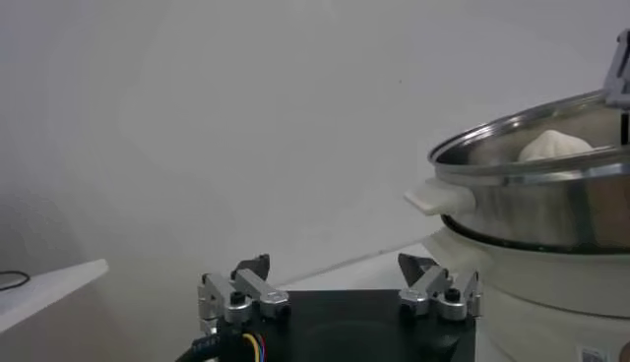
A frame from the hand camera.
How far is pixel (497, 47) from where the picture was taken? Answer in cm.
60.7 centimeters

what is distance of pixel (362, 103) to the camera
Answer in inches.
24.7 inches

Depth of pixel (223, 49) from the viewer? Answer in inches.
23.7 inches

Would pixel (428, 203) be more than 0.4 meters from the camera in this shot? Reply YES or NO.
NO

